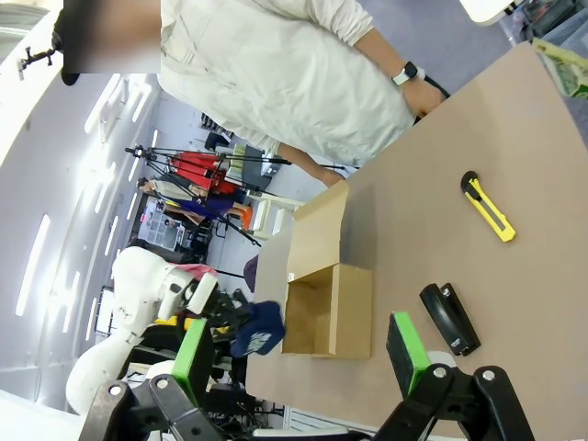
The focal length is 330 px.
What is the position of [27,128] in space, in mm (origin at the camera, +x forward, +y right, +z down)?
(2013, -2206, -820)

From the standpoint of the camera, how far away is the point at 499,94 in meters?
0.454

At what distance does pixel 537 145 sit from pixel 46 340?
16.544 feet

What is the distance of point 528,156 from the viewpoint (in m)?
0.392

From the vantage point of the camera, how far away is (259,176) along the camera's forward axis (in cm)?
393.2

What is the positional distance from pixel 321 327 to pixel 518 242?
536 mm

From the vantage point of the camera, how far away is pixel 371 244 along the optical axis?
0.703 meters

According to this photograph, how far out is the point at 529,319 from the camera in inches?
13.54

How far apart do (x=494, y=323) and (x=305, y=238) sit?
0.513 meters

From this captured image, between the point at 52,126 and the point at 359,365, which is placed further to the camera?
the point at 52,126

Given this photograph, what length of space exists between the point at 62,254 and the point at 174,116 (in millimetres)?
3067

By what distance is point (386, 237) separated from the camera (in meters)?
0.663

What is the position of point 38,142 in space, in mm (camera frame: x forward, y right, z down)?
(2303, -2324, -768)

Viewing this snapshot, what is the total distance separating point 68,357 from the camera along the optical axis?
4.578m

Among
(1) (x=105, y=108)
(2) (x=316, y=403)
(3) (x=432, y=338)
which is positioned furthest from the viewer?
(1) (x=105, y=108)

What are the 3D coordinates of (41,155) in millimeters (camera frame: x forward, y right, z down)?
(2469, -2411, -686)

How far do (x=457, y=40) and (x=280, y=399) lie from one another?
199.5 cm

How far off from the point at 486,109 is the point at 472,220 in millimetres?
196

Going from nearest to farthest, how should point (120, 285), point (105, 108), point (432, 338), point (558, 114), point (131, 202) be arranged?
point (558, 114) < point (432, 338) < point (120, 285) < point (105, 108) < point (131, 202)

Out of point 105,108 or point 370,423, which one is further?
point 105,108

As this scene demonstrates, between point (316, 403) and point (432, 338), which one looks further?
point (316, 403)

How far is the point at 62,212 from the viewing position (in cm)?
348.3

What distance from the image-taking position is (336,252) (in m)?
0.671
